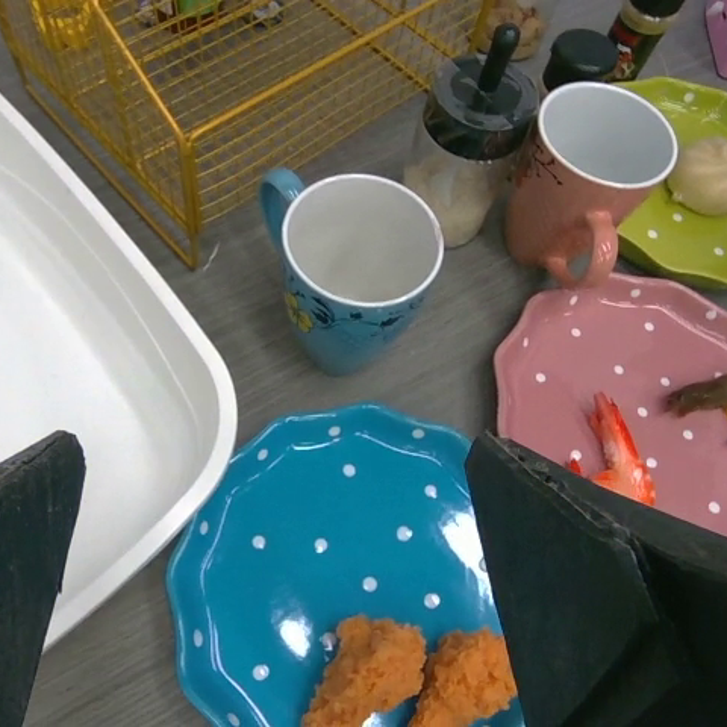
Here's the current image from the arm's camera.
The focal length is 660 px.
If a spotlight sweeping sideways lit the blue mug at (353,230) first and then the pink mug at (599,158), which way was it moving, right or left?
A: left B: right

B

If a cursor moved straight across the picture from left to right, would it pass the pink mug at (599,158) before the blue mug at (353,230)?
A: yes B: no

B

